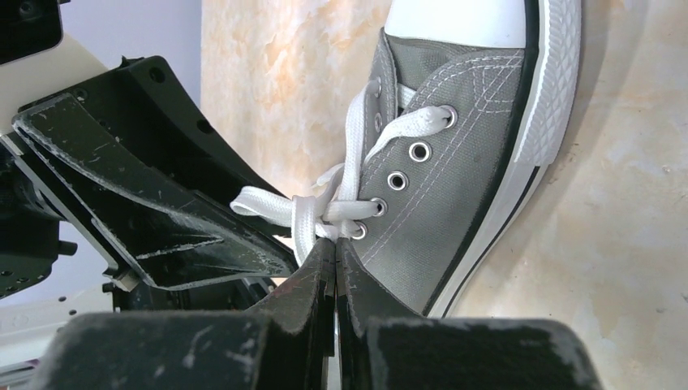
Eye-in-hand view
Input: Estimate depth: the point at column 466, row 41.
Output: 123 mm.
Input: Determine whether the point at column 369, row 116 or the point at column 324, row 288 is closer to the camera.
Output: The point at column 324, row 288.
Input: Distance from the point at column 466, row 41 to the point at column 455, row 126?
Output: 30 mm.
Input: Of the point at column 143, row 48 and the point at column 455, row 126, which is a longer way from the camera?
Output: The point at column 143, row 48.
